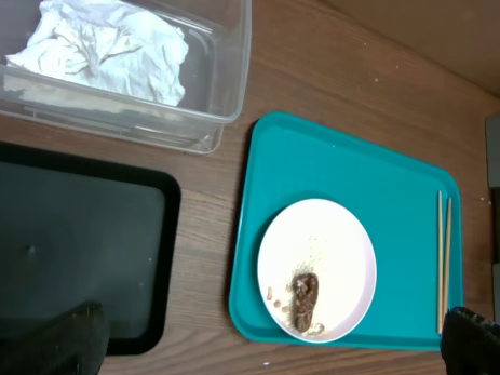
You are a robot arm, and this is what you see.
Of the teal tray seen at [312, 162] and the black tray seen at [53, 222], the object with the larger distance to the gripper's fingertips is the teal tray.
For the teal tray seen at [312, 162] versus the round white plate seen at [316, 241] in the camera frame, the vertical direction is up.
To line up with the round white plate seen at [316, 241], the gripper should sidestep right.
